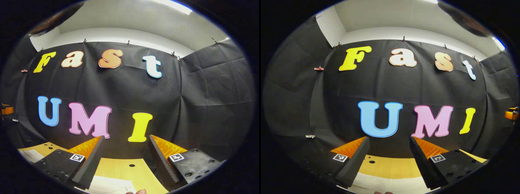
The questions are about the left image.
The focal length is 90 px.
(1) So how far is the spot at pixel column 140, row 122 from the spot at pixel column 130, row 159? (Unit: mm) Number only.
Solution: 487
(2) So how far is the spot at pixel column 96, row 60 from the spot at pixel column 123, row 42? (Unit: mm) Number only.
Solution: 514
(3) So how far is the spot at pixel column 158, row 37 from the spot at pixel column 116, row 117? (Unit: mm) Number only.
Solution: 1806
